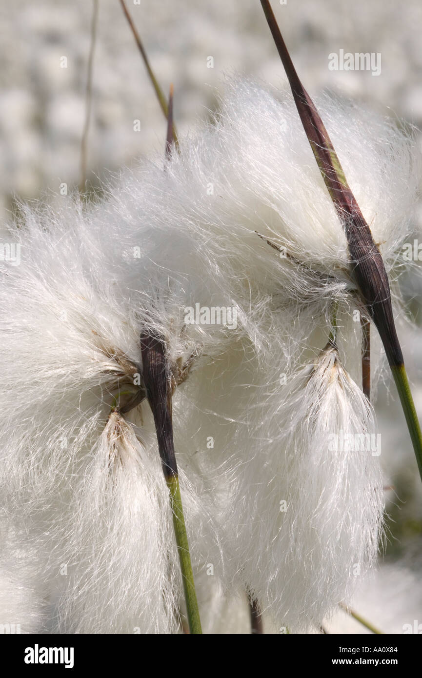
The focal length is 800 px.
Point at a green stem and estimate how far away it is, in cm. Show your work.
Location: (184, 555)
Endpoints: (171, 475), (195, 632)
Apparent span = sqrt((195 - 171)^2 + (632 - 475)^2) = 159 px
True span ≈ 2.3 cm
Distance = focal length * true span / apparent span = 800 * 2.3 / 159 = 11.6 cm
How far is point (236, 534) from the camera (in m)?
0.125
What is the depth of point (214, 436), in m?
0.130
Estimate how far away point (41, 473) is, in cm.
12.1
